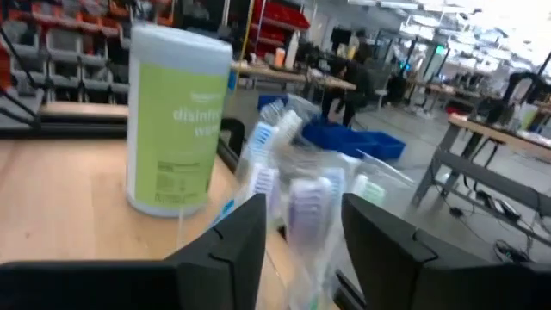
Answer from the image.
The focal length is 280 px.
Q1. How far from the camera would you say pixel (490, 84) is? Report lengths in meters.
A1. 4.79 metres

Q2. Estimate the distance between the camera and pixel (40, 94). Report lengths in meters.
A2. 0.53 metres

Q3. Find the distance between pixel (319, 137) and the camera. Report lengths in meters.
A3. 3.13 metres

Q4. Quick one: depth of pixel (461, 216)? Report lengths in meters.
A4. 2.45 metres

